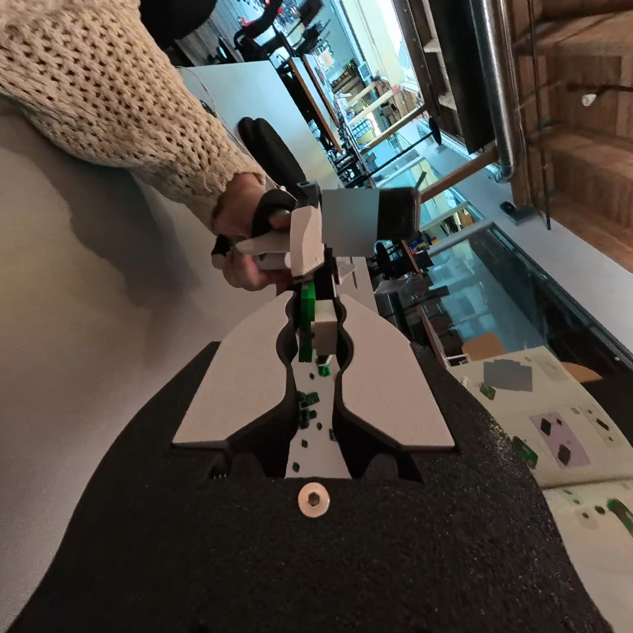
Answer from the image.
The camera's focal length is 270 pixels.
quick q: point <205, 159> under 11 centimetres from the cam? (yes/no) no
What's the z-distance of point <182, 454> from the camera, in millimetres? 61
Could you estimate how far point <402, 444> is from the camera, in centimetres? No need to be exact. 6
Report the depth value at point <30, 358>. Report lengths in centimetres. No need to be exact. 16
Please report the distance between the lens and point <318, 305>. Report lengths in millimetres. 125
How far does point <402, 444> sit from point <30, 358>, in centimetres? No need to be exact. 22
